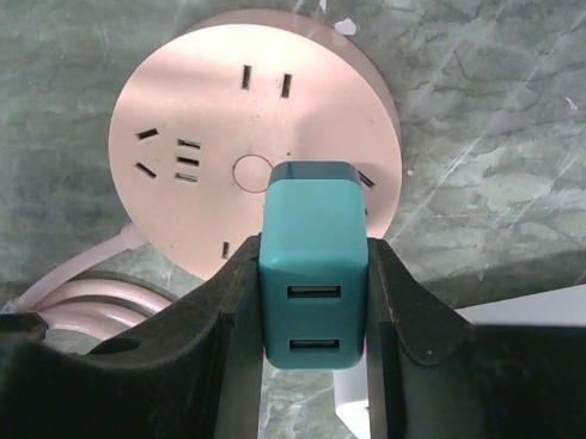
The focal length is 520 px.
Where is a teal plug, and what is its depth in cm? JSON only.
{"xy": [313, 244], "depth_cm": 12.0}
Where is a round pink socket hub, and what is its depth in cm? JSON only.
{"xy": [257, 95], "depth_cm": 16.5}
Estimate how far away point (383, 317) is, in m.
0.088
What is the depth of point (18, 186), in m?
0.218
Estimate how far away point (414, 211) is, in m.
0.212
